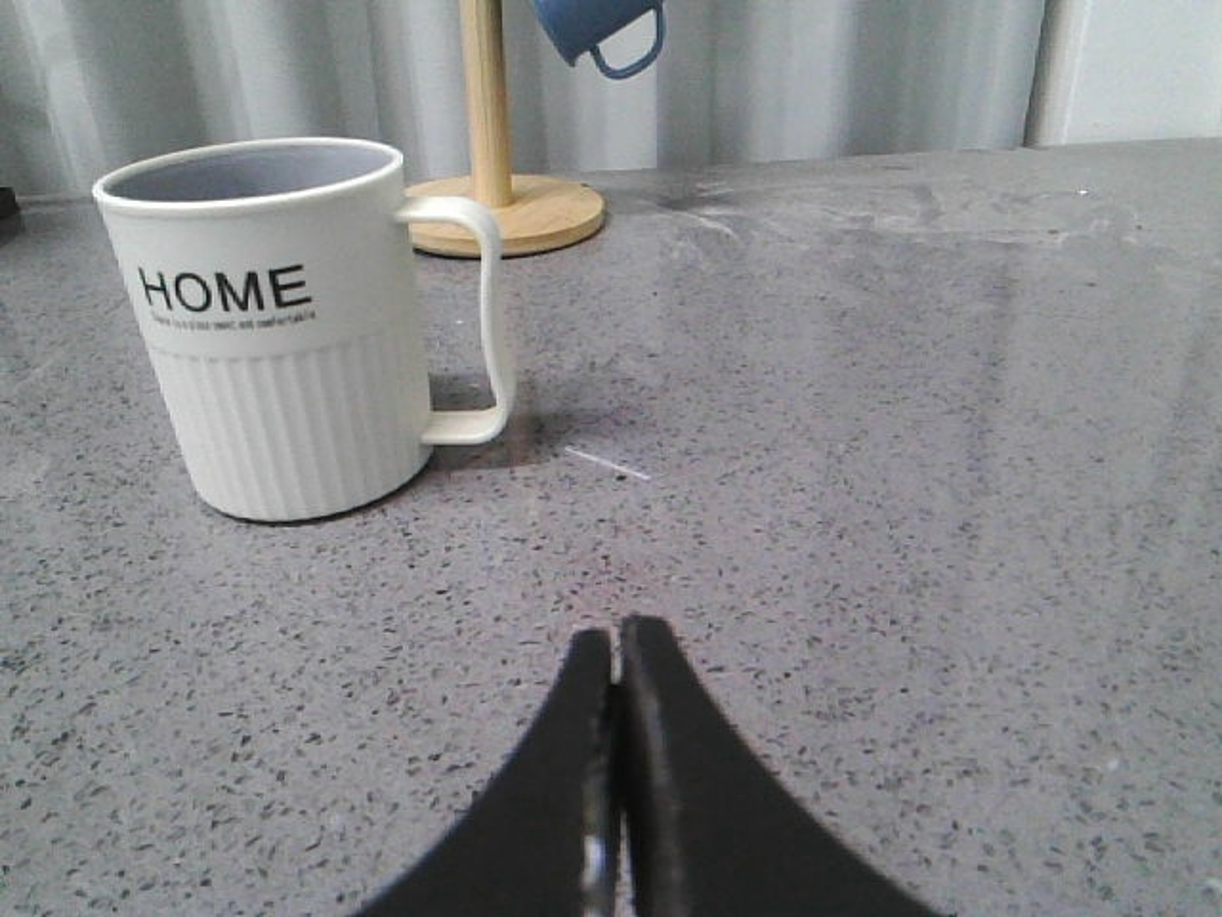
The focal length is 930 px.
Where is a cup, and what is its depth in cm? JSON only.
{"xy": [287, 327], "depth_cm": 24.4}
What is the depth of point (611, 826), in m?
0.08
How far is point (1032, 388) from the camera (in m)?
0.34
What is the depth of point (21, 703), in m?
0.21
